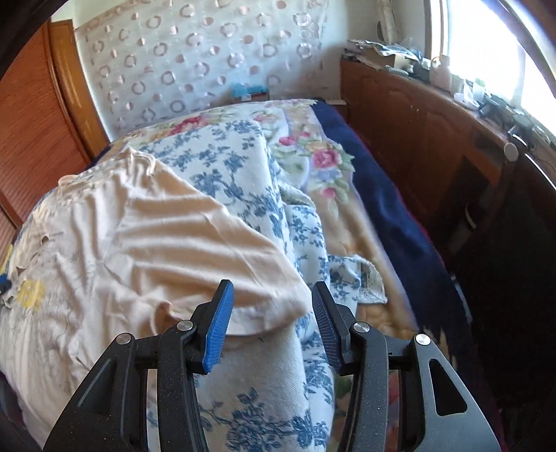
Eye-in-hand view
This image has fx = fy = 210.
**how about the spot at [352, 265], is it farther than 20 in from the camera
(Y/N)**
N

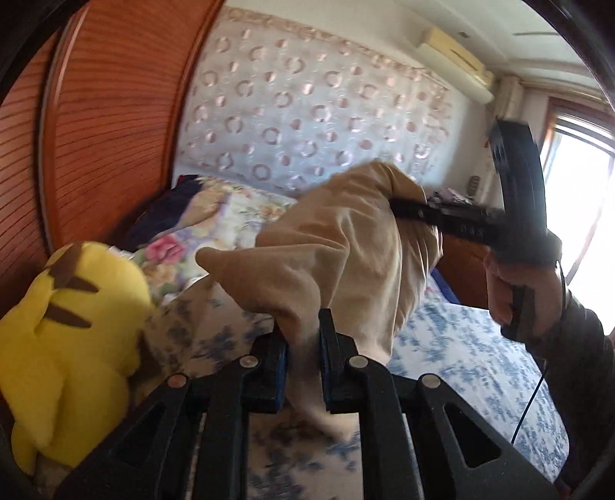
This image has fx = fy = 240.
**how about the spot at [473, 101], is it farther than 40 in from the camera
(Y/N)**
Y

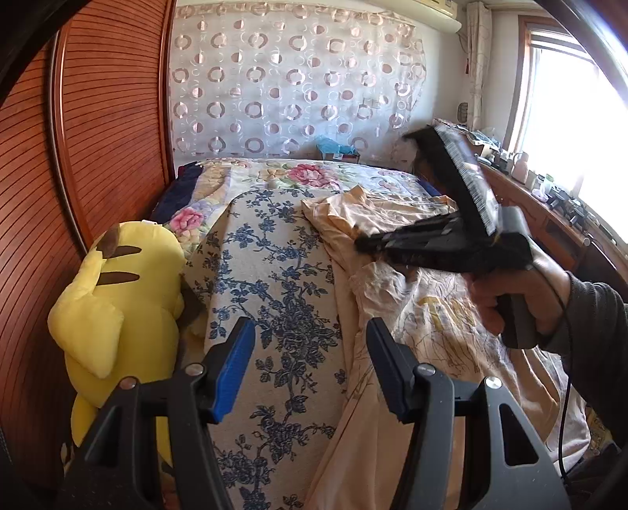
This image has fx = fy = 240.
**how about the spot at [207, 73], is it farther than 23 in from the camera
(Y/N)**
Y

